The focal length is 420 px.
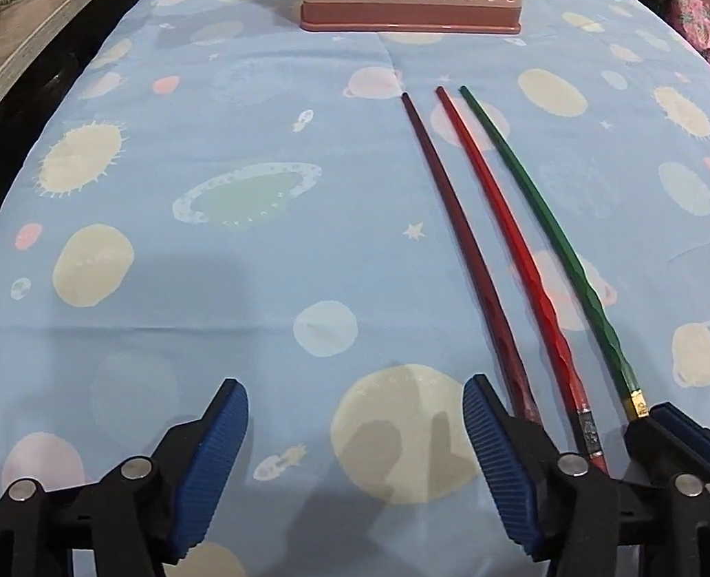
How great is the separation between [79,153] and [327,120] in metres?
0.161

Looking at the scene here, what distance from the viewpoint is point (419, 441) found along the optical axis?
0.469 ft

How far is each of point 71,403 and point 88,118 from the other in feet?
0.667

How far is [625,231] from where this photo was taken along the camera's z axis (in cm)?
18.9

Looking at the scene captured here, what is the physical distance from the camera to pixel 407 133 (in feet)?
0.724

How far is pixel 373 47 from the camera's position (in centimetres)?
26.8

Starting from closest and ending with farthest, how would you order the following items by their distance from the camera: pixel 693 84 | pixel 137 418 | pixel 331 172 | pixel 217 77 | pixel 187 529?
pixel 187 529
pixel 137 418
pixel 331 172
pixel 217 77
pixel 693 84

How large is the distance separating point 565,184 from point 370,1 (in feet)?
0.652

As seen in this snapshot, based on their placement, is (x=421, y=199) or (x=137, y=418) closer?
(x=137, y=418)

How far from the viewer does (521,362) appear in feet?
0.509

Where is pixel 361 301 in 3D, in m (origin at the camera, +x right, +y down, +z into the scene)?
(0.003, 0.005, 0.171)

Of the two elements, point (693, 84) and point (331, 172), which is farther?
point (693, 84)

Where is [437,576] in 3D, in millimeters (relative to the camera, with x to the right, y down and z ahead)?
(28, 98, 118)

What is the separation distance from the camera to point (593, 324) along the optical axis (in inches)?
6.43

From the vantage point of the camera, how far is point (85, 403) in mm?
145

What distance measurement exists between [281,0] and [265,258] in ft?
0.949

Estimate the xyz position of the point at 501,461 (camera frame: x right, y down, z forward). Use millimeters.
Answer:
(34, 40, 88)

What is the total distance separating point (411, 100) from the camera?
0.773 feet

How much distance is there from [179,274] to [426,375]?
0.371 feet

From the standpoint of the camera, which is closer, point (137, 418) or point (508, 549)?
point (508, 549)

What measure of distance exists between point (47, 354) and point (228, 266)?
0.320 feet

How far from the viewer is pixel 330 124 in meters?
0.224

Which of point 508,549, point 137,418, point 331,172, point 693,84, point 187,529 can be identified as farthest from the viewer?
point 693,84
